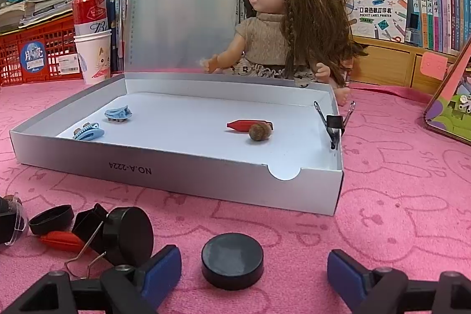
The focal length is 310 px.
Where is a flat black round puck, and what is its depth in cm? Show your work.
Position in the image: (233, 261)
Edges: (201, 261), (263, 261)
Apparent size = 263 - 201 = 62 px
Actual size ~ 3.2 cm
Depth = focal length * actual size / apparent size = 310 * 3.2 / 62 = 16.0 cm
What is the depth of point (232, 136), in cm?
30.7
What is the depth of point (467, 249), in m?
0.178
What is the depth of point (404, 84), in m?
0.498
